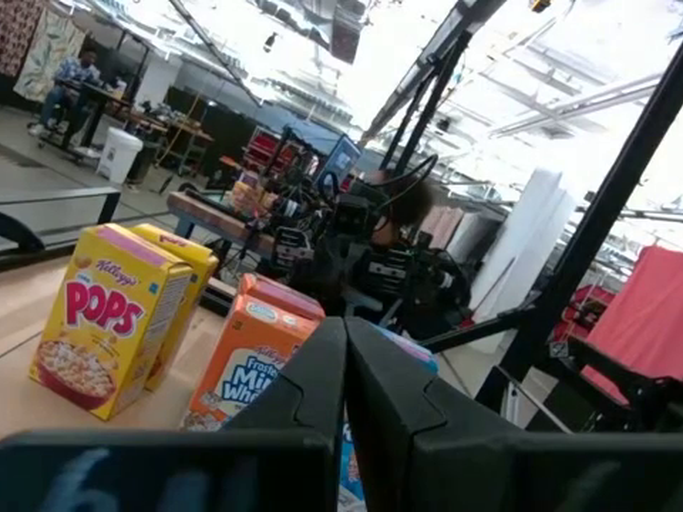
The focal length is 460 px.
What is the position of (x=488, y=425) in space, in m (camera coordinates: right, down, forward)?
(0.019, 0.022, 0.060)

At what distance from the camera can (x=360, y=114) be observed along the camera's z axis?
496.0cm

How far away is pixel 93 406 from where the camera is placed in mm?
320

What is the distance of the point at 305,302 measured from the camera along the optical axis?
1.283 feet

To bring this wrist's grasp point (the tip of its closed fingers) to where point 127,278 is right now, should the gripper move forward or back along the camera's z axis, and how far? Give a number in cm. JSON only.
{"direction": "forward", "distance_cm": 20.0}

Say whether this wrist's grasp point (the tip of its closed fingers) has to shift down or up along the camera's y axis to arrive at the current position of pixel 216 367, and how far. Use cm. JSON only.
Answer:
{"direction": "down", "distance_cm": 5.5}

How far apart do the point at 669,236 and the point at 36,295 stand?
5332mm

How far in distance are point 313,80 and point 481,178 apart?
2.10 m

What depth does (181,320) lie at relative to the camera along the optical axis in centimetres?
37.1

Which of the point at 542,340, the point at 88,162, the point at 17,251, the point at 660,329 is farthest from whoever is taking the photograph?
the point at 88,162

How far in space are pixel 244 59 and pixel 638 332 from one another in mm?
4417

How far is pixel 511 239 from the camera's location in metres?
4.98

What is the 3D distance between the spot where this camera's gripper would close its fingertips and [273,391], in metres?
0.04

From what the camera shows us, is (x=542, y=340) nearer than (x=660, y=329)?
Yes

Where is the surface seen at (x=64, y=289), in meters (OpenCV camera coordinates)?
(-0.200, 0.024, 0.316)

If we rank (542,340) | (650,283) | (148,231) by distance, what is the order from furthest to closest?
(650,283), (542,340), (148,231)

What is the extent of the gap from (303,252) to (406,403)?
21.66 inches

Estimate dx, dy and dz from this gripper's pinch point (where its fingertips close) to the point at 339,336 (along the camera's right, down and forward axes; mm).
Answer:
(-2, -4, -18)

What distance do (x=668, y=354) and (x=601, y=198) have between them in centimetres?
260.7

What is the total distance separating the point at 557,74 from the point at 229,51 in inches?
129.67

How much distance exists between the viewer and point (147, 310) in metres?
0.31

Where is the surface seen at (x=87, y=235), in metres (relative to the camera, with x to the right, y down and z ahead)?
(-0.180, -0.015, 0.312)

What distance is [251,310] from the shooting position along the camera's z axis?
12.00 inches

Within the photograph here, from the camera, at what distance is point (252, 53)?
195.76 inches

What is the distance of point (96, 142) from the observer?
5531 mm

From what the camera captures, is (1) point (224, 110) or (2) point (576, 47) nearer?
(2) point (576, 47)

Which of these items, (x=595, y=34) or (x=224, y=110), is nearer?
(x=595, y=34)
